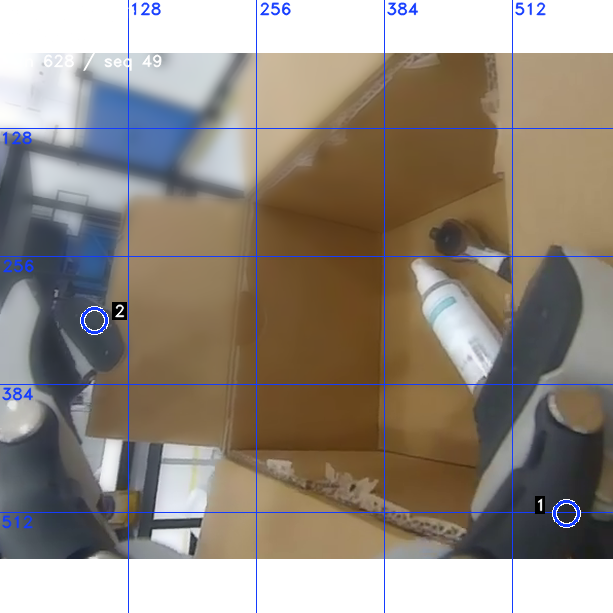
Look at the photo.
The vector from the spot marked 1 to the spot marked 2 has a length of 347 mm.
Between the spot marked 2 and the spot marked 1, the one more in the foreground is the spot marked 1.
